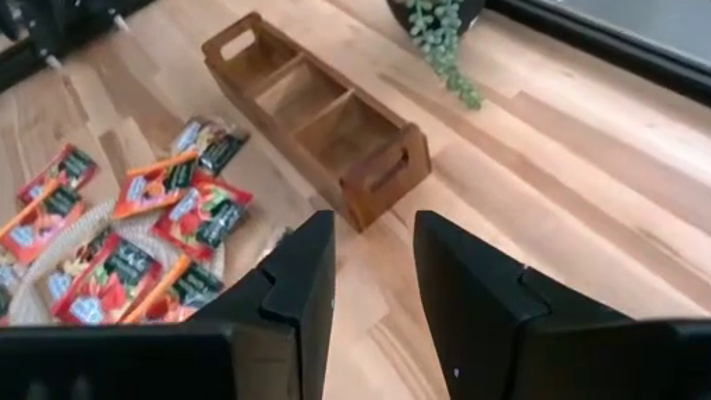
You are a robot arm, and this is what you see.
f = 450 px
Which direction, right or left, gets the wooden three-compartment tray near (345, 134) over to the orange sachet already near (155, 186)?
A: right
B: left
B: left
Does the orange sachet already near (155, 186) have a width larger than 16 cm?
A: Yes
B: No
B: No
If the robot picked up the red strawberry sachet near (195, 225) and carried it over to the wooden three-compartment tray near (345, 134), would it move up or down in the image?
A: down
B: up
B: up
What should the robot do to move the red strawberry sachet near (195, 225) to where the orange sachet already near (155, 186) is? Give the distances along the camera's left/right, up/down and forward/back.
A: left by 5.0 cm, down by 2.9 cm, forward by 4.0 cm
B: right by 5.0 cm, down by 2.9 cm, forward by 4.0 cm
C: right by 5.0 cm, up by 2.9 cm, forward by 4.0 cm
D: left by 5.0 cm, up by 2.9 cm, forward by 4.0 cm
D: left by 5.0 cm, up by 2.9 cm, forward by 4.0 cm
